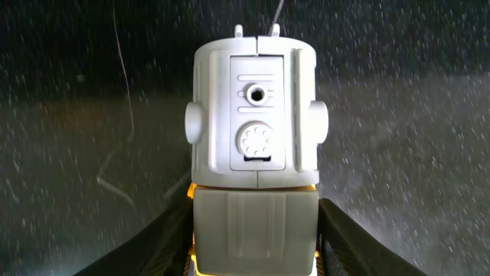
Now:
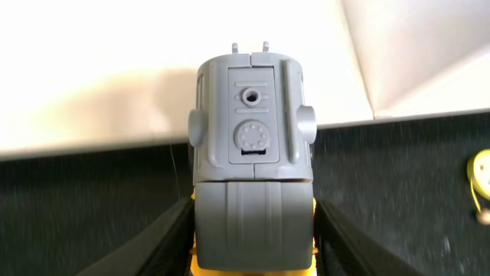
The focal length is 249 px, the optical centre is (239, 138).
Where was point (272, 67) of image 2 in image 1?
moved
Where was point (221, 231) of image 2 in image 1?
moved
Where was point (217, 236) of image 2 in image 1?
moved
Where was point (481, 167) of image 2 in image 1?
out of view
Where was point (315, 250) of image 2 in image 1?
on the gripper
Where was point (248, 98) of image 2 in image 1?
moved
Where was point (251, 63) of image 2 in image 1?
moved
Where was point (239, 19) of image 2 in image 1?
out of view
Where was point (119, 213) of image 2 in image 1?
[33, 131]
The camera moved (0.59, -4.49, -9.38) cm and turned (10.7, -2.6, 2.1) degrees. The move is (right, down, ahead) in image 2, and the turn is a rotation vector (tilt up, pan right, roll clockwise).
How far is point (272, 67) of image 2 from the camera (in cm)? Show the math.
Same point in image 1: it moved, so can't triangulate
Estimated depth ≈ 9.4 cm
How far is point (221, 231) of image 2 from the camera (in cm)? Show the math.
Same point in image 1: it moved, so can't triangulate
Estimated depth ≈ 8.1 cm
